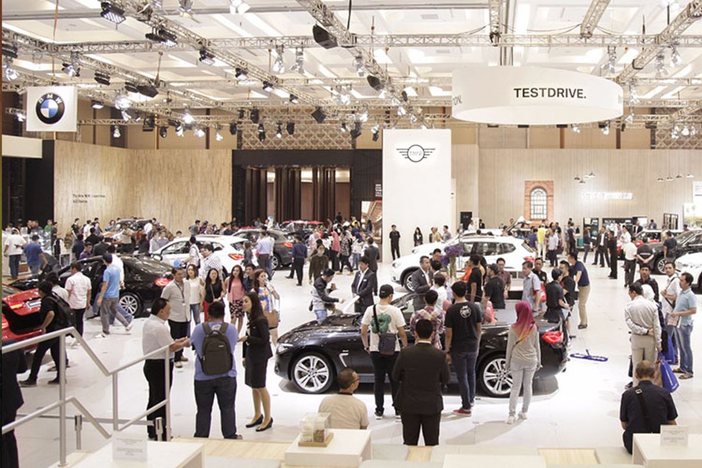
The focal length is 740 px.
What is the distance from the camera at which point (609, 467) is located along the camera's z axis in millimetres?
3613

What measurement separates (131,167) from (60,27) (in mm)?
15975

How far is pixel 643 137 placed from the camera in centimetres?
3388

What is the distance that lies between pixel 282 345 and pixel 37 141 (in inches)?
946

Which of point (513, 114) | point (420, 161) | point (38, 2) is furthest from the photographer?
point (420, 161)

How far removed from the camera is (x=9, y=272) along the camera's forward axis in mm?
20328

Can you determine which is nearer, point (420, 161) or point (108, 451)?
point (108, 451)

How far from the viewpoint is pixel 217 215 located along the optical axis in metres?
33.9

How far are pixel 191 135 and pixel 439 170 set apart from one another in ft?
54.5

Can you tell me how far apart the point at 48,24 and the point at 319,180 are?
19.4 metres

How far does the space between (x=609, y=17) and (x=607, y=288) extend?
649 cm

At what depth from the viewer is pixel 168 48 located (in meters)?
17.4

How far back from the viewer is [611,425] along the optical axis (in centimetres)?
721

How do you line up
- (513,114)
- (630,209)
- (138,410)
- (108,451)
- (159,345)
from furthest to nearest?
(630,209)
(513,114)
(138,410)
(159,345)
(108,451)

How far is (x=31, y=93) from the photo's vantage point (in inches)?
511

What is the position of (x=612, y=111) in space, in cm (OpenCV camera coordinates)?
(304, -143, 866)

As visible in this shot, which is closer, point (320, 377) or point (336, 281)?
point (320, 377)

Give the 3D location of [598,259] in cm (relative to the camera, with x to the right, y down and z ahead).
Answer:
(870, 89, 2612)

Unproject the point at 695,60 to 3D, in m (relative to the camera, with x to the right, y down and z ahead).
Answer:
(10.39, -5.23, 22.41)

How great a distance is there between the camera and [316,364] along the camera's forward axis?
8.22 meters

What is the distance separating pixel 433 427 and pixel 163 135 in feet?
82.2

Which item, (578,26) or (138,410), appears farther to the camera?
(578,26)

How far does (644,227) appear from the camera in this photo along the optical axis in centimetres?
2989
